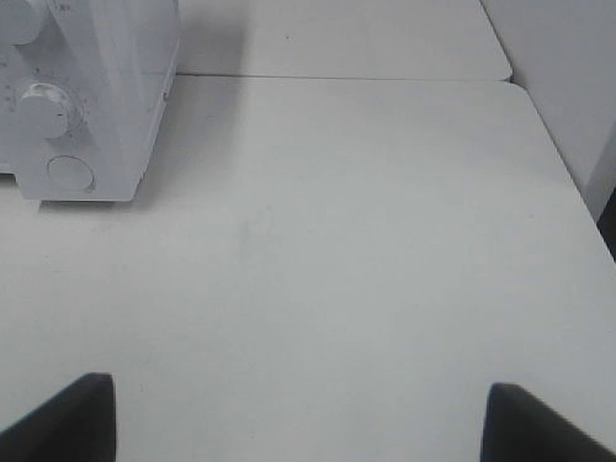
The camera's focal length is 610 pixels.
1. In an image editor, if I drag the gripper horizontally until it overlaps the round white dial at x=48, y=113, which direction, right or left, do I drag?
left
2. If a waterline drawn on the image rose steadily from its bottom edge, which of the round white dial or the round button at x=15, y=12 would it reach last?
the round button
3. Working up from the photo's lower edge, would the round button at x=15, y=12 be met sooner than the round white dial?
no
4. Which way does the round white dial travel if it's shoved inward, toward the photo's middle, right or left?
right
